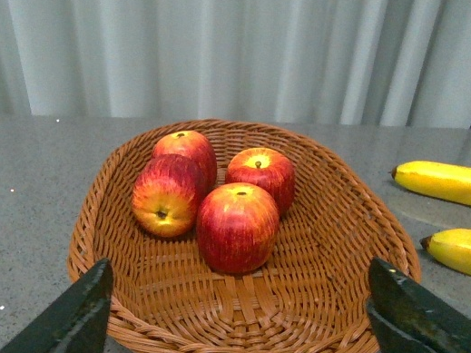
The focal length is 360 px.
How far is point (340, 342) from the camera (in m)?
0.176
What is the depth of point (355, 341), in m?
0.177
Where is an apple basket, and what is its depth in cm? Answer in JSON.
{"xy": [259, 334], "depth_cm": 24.6}
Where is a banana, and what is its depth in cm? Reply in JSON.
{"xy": [460, 184], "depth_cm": 41.3}
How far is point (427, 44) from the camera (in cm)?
59.7
